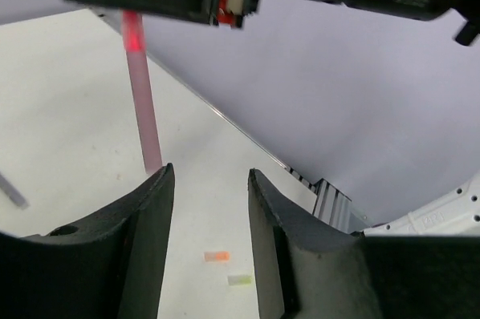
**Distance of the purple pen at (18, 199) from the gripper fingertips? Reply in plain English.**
The Euclidean distance from the gripper fingertips to the purple pen at (18, 199) is 36.8 cm.

